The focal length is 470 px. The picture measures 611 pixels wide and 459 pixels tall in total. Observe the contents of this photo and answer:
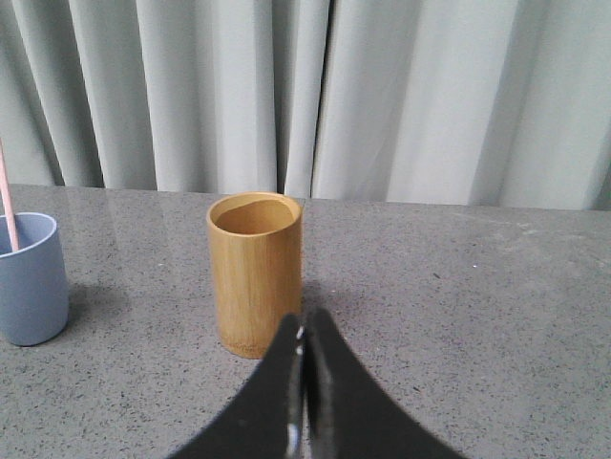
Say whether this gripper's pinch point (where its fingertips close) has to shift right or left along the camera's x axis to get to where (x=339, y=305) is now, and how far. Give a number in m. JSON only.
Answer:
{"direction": "right", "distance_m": 0.036}

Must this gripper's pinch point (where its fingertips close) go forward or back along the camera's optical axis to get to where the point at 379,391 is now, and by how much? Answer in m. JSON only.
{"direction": "back", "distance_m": 0.039}

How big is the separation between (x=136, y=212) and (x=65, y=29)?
27.7cm

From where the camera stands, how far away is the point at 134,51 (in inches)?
26.89

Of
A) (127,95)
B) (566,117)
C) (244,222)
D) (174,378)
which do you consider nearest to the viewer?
(174,378)

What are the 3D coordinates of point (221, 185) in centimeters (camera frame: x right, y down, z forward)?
(-12.8, -5.2, 75.0)

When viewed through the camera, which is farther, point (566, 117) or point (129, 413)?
point (566, 117)

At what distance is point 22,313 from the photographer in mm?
408

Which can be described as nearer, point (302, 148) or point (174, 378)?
point (174, 378)

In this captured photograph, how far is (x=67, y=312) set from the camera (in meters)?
0.45

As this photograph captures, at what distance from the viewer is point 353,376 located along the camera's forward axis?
82 mm

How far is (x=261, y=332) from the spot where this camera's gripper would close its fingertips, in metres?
0.30

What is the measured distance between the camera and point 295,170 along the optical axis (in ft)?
2.30

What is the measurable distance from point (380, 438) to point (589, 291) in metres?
0.55

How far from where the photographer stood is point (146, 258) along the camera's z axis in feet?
1.85

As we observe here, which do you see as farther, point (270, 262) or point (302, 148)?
point (302, 148)

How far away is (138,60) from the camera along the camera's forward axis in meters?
0.69

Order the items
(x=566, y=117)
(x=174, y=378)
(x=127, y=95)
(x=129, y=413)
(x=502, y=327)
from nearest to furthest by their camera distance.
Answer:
(x=129, y=413) < (x=174, y=378) < (x=502, y=327) < (x=566, y=117) < (x=127, y=95)

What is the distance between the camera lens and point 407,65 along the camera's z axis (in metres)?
0.65

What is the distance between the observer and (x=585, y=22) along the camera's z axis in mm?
603

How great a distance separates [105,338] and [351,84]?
431mm

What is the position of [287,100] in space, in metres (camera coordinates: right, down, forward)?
(-0.021, -0.169, 0.676)

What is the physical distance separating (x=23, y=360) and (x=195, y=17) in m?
0.47

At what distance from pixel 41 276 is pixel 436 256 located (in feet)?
1.39

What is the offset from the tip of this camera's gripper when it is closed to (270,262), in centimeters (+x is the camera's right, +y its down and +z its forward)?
(-2.8, 0.3, 25.6)

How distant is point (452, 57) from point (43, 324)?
0.57 m

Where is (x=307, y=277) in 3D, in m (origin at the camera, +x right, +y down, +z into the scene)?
(0.006, 0.067, 0.534)
